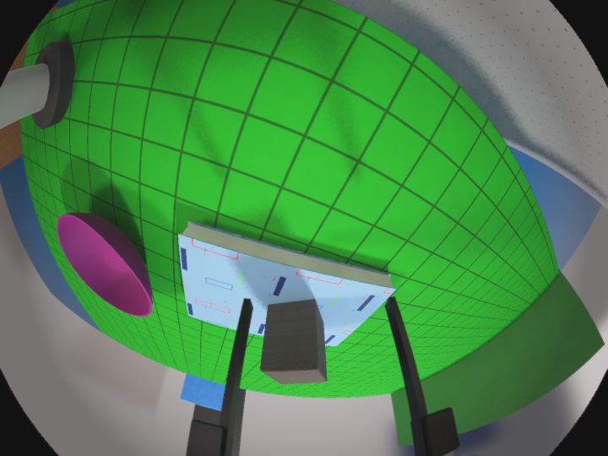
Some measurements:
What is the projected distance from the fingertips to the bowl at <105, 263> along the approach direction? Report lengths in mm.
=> Depth-wise, along the approach, the bowl at <105, 263> lies in front of the fingers by 49 millimeters.
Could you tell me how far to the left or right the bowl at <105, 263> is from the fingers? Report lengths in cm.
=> To line the gripper up with the bowl at <105, 263>, it needs to move 26.0 centimeters to the left.
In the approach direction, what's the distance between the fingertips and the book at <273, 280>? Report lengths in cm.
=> Ignoring sideways offset, the book at <273, 280> is ahead of the fingertips along the gripper's axis by 3.9 centimeters.
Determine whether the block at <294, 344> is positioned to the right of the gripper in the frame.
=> No
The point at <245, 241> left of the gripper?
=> Yes
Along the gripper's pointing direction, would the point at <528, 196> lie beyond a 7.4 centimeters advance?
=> No
